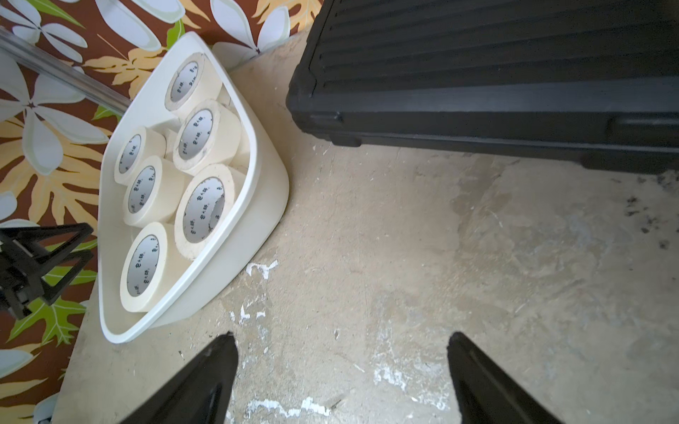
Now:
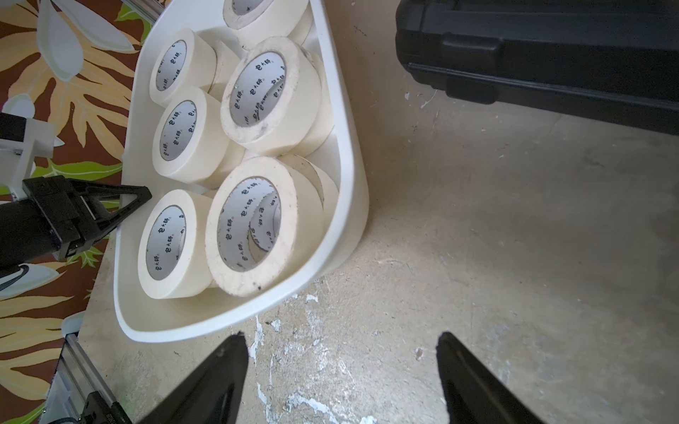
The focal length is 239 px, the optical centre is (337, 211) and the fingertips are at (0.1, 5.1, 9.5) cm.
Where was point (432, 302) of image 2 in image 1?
[341, 292]
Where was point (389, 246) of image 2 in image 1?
[311, 258]
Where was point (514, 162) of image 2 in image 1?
[379, 182]
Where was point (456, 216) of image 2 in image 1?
[350, 225]
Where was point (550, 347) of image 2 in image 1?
[411, 302]
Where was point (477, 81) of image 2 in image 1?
[343, 135]
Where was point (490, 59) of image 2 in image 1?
[338, 123]
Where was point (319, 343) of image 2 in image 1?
[268, 350]
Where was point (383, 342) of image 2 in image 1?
[312, 333]
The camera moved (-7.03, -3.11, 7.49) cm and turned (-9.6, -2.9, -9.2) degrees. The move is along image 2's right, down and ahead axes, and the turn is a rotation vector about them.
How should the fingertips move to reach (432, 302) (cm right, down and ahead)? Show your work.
In image 1: (341, 292)
Lens distortion: small
Without the rotation = (341, 292) rotated by (9.6, 2.9, 9.2) degrees = (343, 250)
Parallax in x = 343 - 432 = -89 px
Pixels from centre = 343 - 337 = 6 px
Depth = (focal length × move right - pixels from centre × move ahead) / parallax = (239 × (-7.03) - 6 × 7.49) / (-89) = (-1680.17 - 44.94) / (-89) = -1725.11 / (-89) = 19.4 cm
Right of the camera ≈ 7.7 cm
Down from the camera ≈ 6.8 cm
From the fingertips = (right, down, depth) - fingertips = (7.7, 6.8, 19.4) - (0.1, 5.1, 9.5) = (7.6, 1.7, 9.9) cm
Would closing now pinch that exact spot? no
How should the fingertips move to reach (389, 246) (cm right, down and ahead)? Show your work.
In image 1: (311, 258)
Lens distortion: small
Without the rotation = (311, 258) rotated by (9.6, 2.9, 9.2) degrees = (320, 214)
Parallax in x = 320 - 389 = -69 px
Pixels from centre = 320 - 337 = -17 px
Depth = (focal length × move right - pixels from centre × move ahead) / parallax = (239 × (-7.03) - (-17) × 7.49) / (-69) = (-1680.17 - (-127.33)) / (-69) = -1552.84 / (-69) = 22.5 cm
Right of the camera ≈ 4.9 cm
Down from the camera ≈ 3.1 cm
From the fingertips = (right, down, depth) - fingertips = (4.9, 3.1, 22.5) - (0.1, 5.1, 9.5) = (4.8, -2.0, 13.0) cm
Would closing now pinch that exact spot? no
